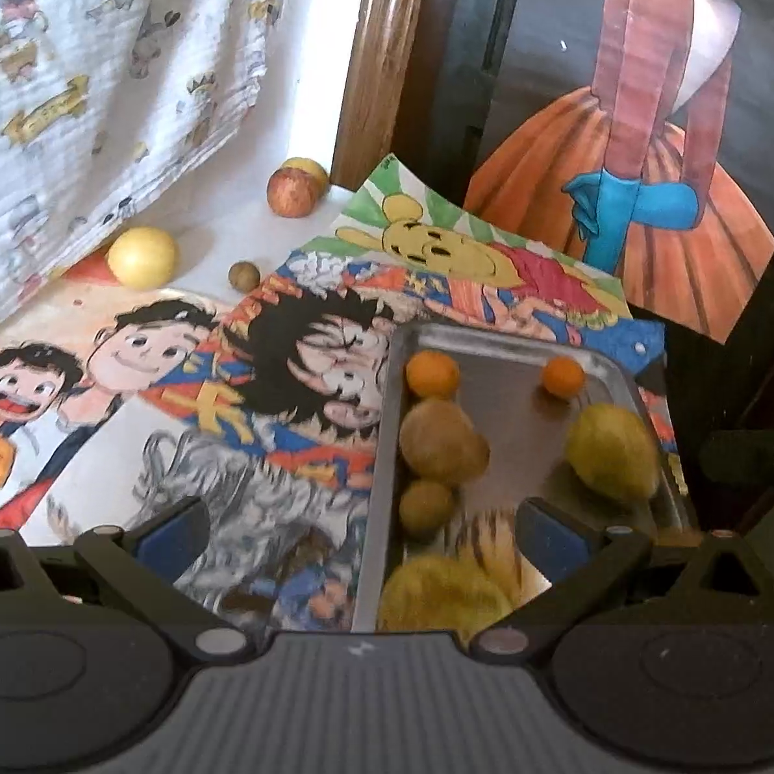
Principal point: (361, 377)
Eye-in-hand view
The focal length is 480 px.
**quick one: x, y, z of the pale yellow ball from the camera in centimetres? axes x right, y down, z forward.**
(-17.5, -10.2, 34.8)

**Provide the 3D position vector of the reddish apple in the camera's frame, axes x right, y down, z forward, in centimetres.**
(-8.0, -22.2, 52.3)

